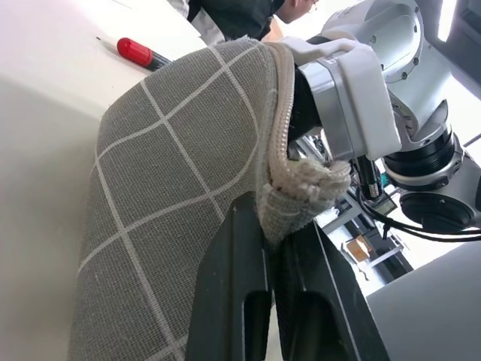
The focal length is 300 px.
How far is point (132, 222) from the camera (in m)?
0.11
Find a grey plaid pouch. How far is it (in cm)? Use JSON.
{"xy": [173, 173], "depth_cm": 11.8}
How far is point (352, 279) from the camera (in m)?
0.06
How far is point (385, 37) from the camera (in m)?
0.17
